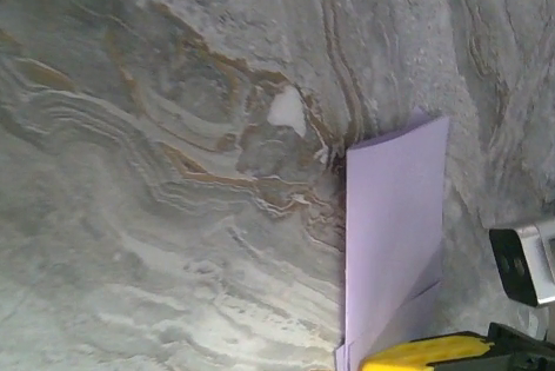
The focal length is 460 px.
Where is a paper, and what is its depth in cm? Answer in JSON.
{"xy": [395, 170], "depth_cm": 23.0}
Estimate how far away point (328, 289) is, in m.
0.220
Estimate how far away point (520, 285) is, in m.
0.237
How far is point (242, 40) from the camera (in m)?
0.167
